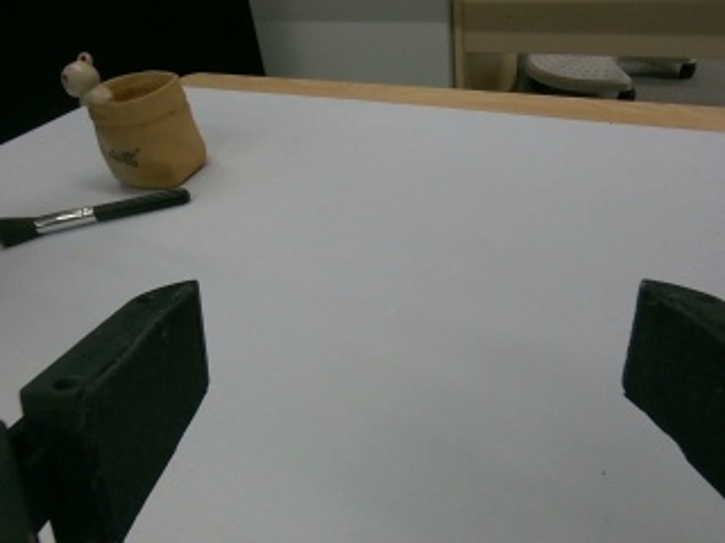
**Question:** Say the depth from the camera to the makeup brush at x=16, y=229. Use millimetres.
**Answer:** about 372 millimetres

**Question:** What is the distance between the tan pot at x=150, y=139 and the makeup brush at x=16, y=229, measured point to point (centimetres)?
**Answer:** about 12.2 centimetres

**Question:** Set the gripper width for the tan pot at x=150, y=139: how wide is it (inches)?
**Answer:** about 3.1 inches

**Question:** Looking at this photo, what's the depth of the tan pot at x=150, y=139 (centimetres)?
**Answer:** about 38.3 centimetres

